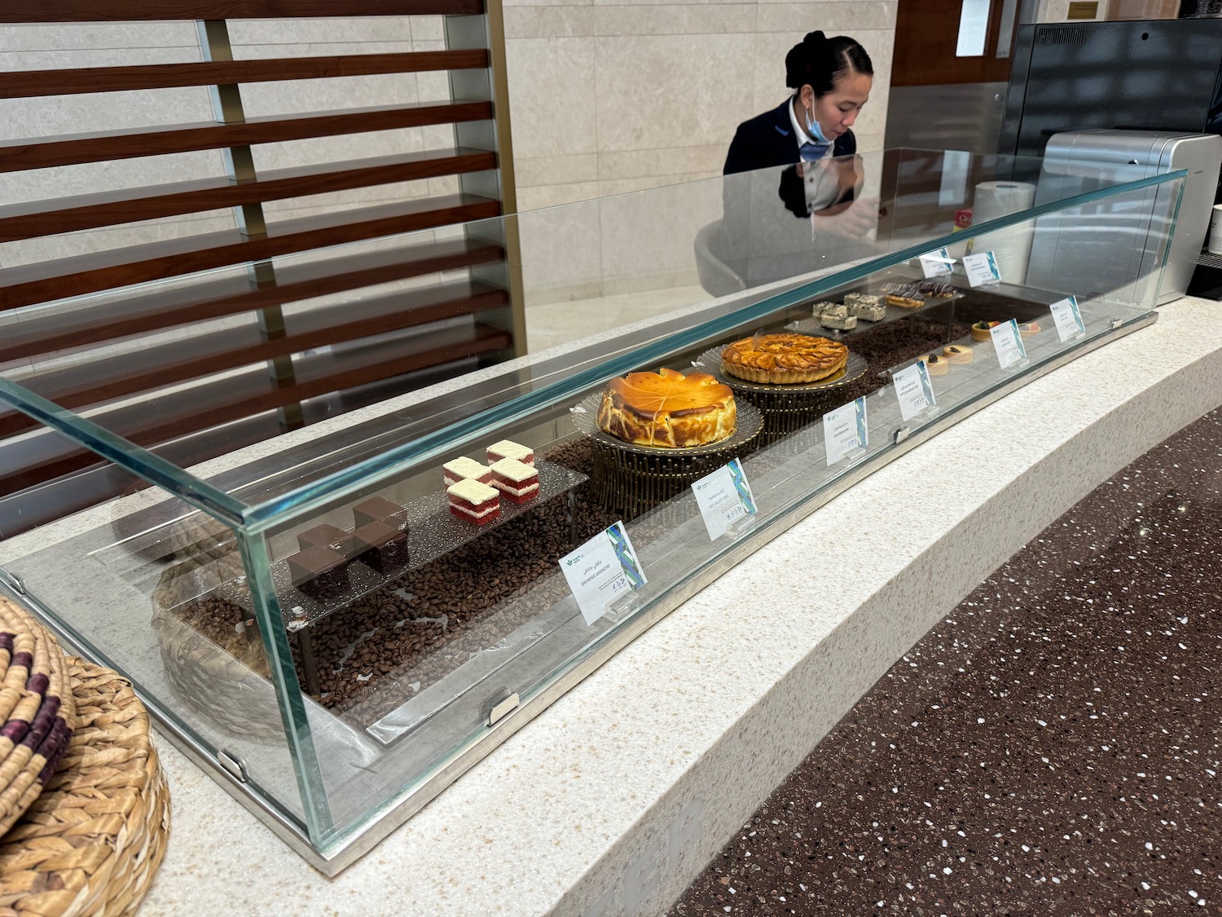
[request] is the apple tart at pixel [784, 359] further away than 10 feet from cam
[reply] No
[request] is the tiered metal cake stand at pixel [655, 464] further away than 3 feet from cam
[reply] Yes
[request] is the white paper roll at pixel [1011, 236] further away than 10 feet from cam
[reply] No
[request] is the spot at pixel [37, 52] further away than 4.4 feet from cam
[reply] Yes
[request] is the spot at pixel [721, 441] further away than 10 feet from cam
[reply] No
[request] is the spot at pixel [1149, 581] further away than 3.3 feet from cam
[reply] Yes
[request] What distance separates the spot at pixel [1041, 758] from the camera?
[reply] 6.2 feet
